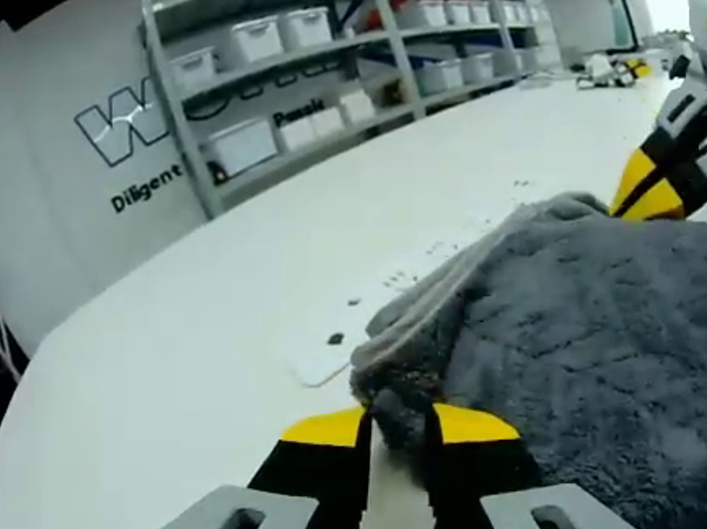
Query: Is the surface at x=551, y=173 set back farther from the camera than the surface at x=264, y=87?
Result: no
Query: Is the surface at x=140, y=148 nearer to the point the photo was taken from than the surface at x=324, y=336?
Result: no
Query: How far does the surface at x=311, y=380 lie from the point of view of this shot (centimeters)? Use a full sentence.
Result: In camera coordinates, the surface at x=311, y=380 has a depth of 18.9 cm.
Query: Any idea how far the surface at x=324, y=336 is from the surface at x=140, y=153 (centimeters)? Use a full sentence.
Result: The real-world distance between the surface at x=324, y=336 and the surface at x=140, y=153 is approximately 237.6 cm.
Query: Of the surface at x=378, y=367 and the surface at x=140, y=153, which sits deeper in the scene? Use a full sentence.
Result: Checking the surface at x=378, y=367 against the surface at x=140, y=153, the farther from the camera turns out to be the surface at x=140, y=153.
